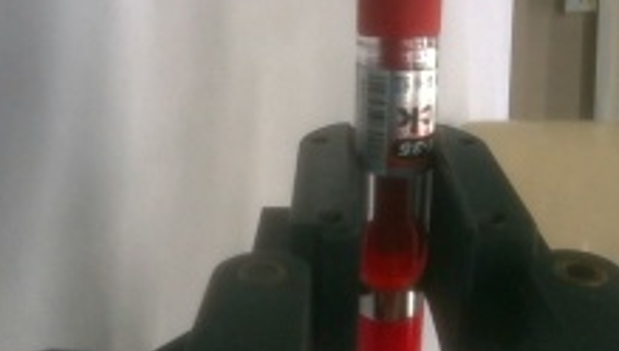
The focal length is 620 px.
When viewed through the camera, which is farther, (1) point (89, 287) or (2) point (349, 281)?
(1) point (89, 287)

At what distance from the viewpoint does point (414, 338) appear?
0.092m

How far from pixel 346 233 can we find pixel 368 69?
0.020 metres

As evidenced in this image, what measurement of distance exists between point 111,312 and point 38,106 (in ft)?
0.138

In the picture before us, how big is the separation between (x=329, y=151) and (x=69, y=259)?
0.171 feet

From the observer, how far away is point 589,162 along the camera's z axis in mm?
276

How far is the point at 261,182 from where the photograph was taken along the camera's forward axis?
0.164 meters

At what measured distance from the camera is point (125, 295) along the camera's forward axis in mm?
123

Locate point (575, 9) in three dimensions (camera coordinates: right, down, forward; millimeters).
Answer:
(700, -436, 1564)

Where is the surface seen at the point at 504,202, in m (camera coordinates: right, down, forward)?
(0.024, 0.003, 0.076)

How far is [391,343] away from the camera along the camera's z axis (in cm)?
9.1

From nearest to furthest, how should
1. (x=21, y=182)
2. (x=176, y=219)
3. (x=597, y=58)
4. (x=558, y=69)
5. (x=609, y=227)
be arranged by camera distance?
(x=21, y=182)
(x=176, y=219)
(x=609, y=227)
(x=597, y=58)
(x=558, y=69)

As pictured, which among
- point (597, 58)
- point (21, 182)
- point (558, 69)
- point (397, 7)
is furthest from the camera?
point (558, 69)

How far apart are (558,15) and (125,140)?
5.526 feet

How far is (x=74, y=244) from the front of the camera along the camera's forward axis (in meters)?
0.110

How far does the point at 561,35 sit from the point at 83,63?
5.515ft

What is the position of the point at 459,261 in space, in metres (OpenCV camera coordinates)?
(0.018, 0.010, 0.075)

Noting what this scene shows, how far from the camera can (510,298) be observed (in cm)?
7.2

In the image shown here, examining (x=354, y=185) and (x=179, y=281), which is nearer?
(x=354, y=185)

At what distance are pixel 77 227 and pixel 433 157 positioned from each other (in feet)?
0.213

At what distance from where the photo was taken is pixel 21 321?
0.335 feet

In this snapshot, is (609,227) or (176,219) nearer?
(176,219)

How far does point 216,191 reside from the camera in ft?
0.481
